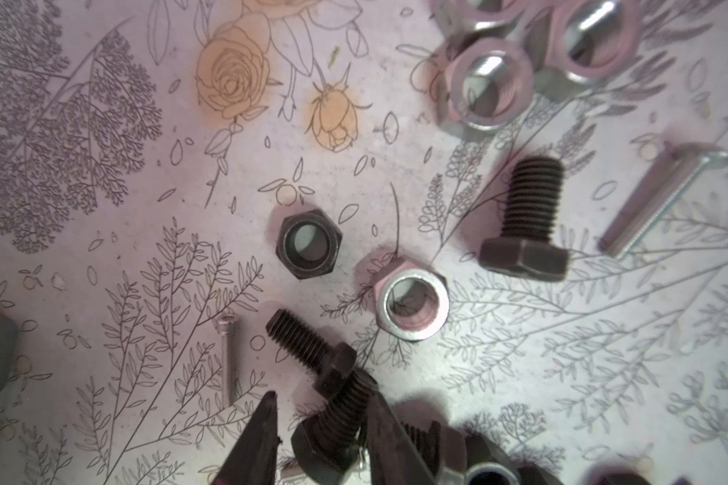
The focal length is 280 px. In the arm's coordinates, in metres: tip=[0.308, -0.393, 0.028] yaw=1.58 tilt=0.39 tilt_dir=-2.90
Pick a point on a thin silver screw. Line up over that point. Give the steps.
Thin silver screw: pixel (225, 322)
Spot straight below the gripper: (328, 394)
Gap right in the picture ≈ -0.037 m
Gap up in the picture ≈ 0.022 m
Picture right, in the arm's axes = (cos(yaw), sin(yaw)) = (cos(1.58), sin(1.58)) = (-0.009, 1.000)
Picture up, in the arm's axes = (-sin(yaw), cos(yaw)) = (-1.000, -0.009)
Move = gap right × picture right + gap up × picture up = -0.037 × (-0.009, 1.000) + 0.022 × (-1.000, -0.009) = (-0.022, -0.037) m
Target = tip + move = (0.308, -0.393) + (-0.022, -0.037) = (0.286, -0.430) m
Length of the move = √((-0.022)² + (-0.037)²) = 0.043 m
Already lined up (within 0.02 m)? 0.043 ≥ 0.02, so no
